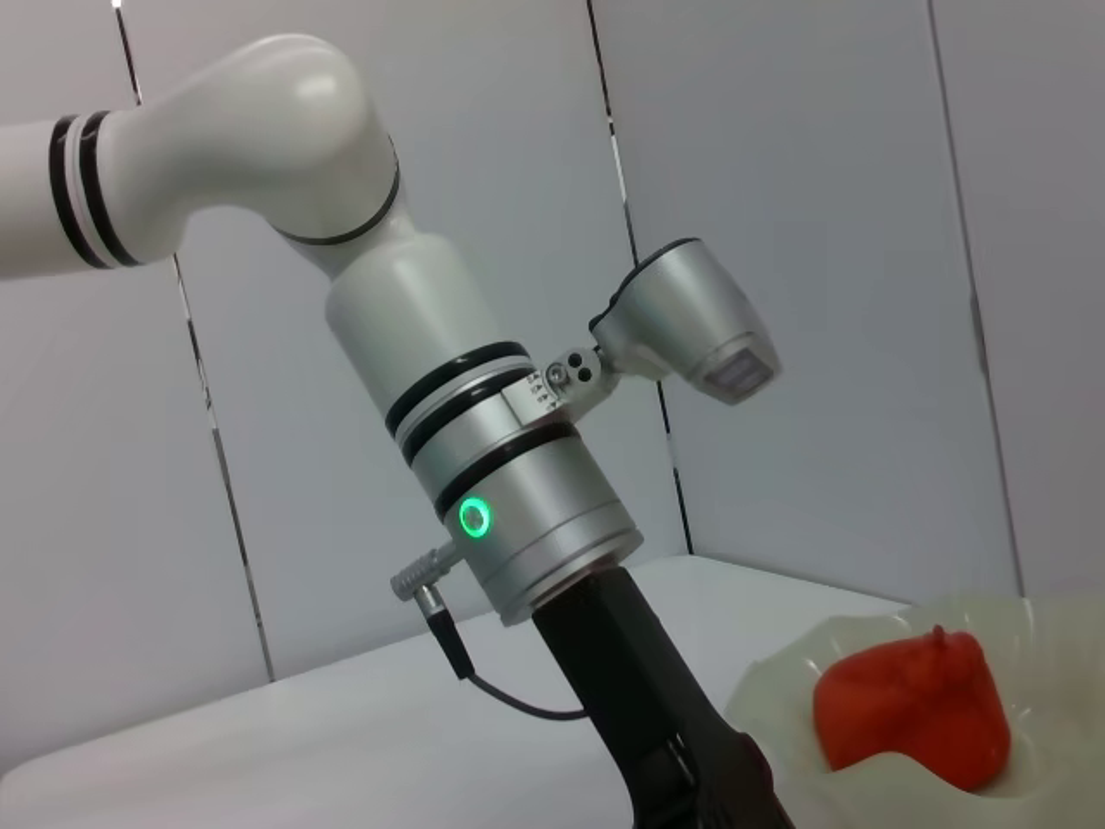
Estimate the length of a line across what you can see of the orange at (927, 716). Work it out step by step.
Actual span ≈ 8.3 cm
Edges: (822, 751), (998, 694)
Span in pixels = √((998 − 822)² + (751 − 694)²) = 185 px
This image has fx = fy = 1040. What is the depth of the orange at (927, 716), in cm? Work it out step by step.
Depth = focal length × actual span / span in pixels = 1040 × 8.3 / 185 = 46.7 cm
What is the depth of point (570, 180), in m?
0.97
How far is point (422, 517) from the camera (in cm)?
94.7
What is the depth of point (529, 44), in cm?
94.9
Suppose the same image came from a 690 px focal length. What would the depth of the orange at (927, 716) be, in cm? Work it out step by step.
Depth = focal length × actual span / span in pixels = 690 × 8.3 / 185 = 31.0 cm
